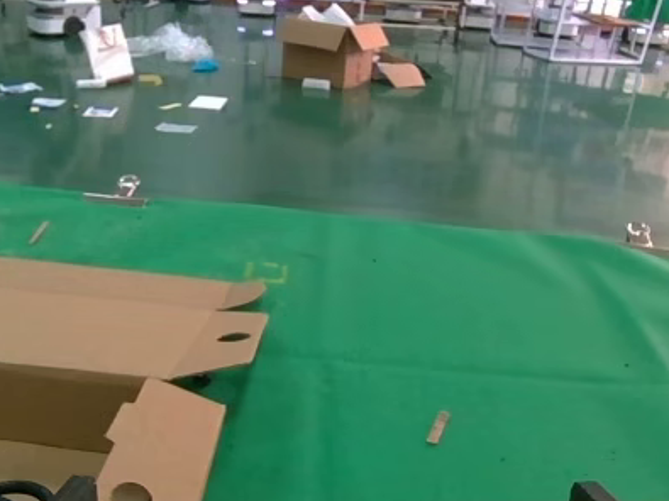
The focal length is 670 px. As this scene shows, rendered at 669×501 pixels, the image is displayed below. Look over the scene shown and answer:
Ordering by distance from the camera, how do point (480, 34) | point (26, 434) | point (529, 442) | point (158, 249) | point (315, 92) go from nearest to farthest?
point (26, 434) < point (529, 442) < point (158, 249) < point (315, 92) < point (480, 34)

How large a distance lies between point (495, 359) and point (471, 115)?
3455mm

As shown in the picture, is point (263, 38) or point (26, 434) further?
point (263, 38)

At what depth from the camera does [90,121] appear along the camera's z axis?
3223 mm

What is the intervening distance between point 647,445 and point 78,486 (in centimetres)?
42.9

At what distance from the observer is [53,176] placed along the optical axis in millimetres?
2642

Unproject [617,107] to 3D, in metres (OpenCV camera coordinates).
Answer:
(1.738, -0.885, 4.137)

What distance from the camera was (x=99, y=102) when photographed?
137.01 inches

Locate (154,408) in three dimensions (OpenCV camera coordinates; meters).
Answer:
(-0.100, 0.087, 0.367)

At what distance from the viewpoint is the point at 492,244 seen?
2.354 ft

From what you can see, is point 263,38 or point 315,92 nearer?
point 315,92

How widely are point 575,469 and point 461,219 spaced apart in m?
2.228

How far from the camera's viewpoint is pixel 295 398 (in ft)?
1.561

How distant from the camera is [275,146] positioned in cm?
315.7

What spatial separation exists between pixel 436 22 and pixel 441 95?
1880 millimetres

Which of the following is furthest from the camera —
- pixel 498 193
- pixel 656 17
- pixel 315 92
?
pixel 656 17

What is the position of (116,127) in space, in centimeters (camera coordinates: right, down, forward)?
(-107.4, -60.4, 317.5)

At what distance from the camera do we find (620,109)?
4107 mm

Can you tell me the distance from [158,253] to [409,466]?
33.7 centimetres

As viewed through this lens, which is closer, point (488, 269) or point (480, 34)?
point (488, 269)

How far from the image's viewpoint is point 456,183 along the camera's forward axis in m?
2.950

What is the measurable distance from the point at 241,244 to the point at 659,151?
3391mm

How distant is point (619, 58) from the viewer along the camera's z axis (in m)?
5.041
